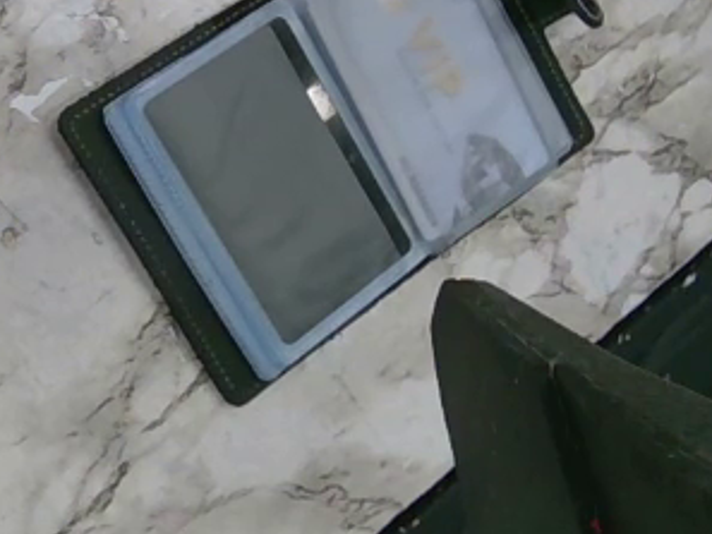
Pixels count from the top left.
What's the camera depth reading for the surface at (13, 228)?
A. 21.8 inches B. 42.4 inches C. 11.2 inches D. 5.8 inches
C. 11.2 inches
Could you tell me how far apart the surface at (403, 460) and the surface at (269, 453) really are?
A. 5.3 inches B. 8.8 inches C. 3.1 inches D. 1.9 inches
D. 1.9 inches
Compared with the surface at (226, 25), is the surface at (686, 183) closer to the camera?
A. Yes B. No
B. No
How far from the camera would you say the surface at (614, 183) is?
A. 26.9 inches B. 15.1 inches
B. 15.1 inches
